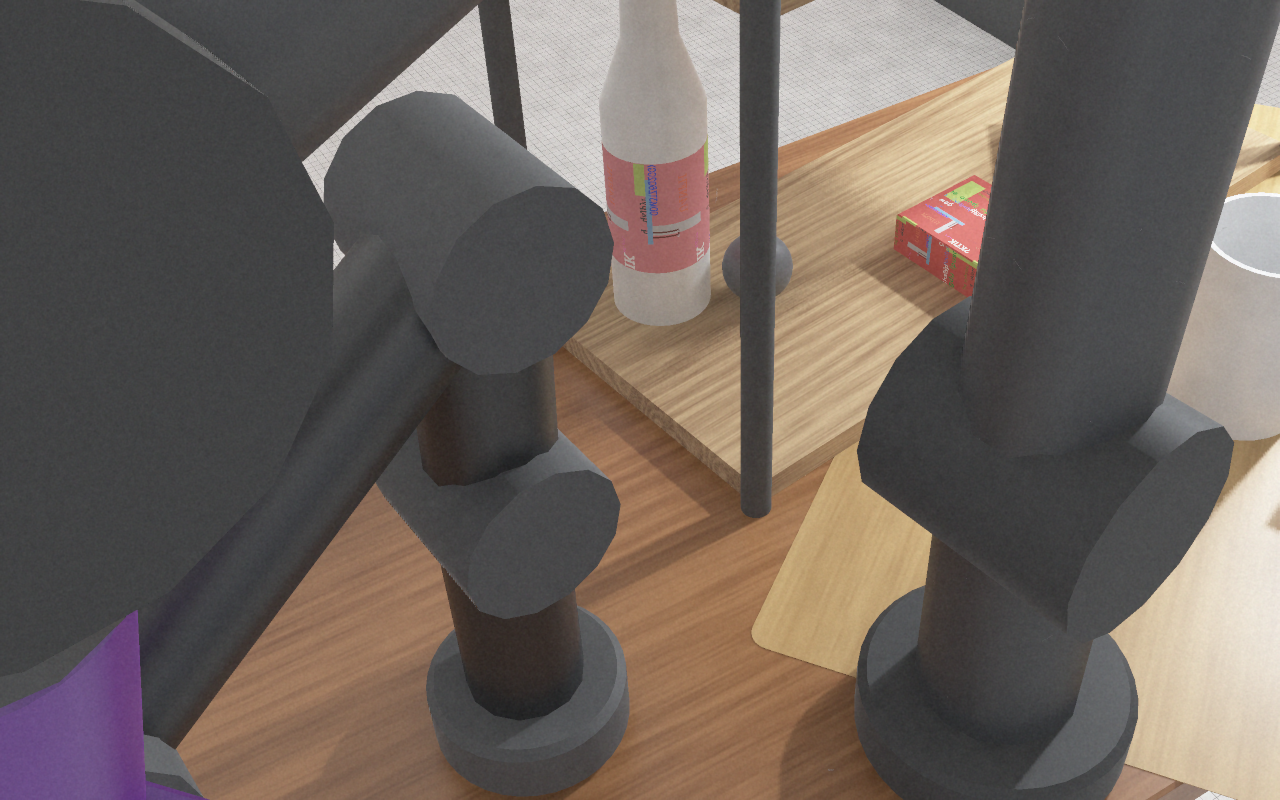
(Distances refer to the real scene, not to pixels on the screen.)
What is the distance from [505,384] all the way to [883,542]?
12.08 inches

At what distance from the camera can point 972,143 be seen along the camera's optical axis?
38.59 inches

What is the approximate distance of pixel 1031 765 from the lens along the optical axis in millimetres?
594

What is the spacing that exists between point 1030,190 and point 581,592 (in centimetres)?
36.2

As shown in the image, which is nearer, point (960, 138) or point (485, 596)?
point (485, 596)

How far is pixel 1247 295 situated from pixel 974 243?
0.576 ft

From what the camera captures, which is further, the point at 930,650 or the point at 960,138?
the point at 960,138

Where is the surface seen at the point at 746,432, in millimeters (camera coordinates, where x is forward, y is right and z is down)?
(713, 54, 16)

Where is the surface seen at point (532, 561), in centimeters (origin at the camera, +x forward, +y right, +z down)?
(54.0, -4.1, 6.2)

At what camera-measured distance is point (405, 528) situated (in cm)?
76.1

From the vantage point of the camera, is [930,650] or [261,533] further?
[930,650]

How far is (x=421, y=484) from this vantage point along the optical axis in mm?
540

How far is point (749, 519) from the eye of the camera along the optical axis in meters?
0.753

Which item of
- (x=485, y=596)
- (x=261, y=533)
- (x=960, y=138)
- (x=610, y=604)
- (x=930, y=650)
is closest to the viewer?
(x=261, y=533)

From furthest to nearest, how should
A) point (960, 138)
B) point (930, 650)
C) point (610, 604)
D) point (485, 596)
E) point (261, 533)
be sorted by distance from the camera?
1. point (960, 138)
2. point (610, 604)
3. point (930, 650)
4. point (485, 596)
5. point (261, 533)

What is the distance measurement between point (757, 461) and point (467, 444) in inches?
9.68

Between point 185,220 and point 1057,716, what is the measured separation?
51.1 centimetres

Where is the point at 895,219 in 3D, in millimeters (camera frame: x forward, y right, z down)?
(919, 167, -118)

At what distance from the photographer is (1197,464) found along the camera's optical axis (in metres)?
0.499

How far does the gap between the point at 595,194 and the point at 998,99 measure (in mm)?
1524

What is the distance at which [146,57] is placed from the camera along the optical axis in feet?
0.512

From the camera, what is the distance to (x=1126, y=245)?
430 mm

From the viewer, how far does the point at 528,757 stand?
61.3 cm
